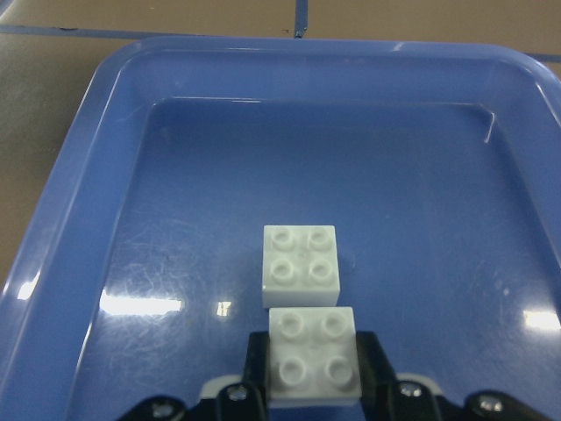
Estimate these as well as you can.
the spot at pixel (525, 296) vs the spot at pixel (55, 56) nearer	the spot at pixel (525, 296)
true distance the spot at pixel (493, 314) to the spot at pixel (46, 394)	19 centimeters
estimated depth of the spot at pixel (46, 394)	15 centimeters
